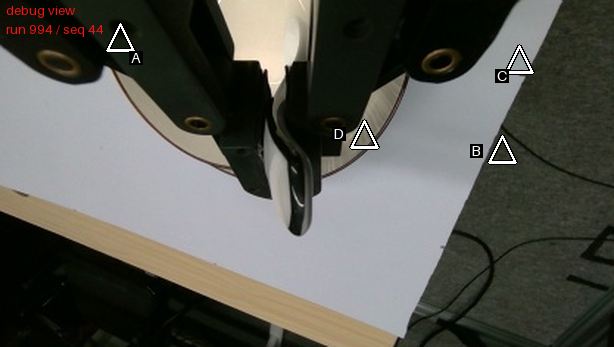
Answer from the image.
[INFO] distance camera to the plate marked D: 18 centimeters
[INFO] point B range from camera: 81 centimeters
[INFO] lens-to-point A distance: 5 centimeters
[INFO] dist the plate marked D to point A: 14 centimeters
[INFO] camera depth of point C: 16 centimeters
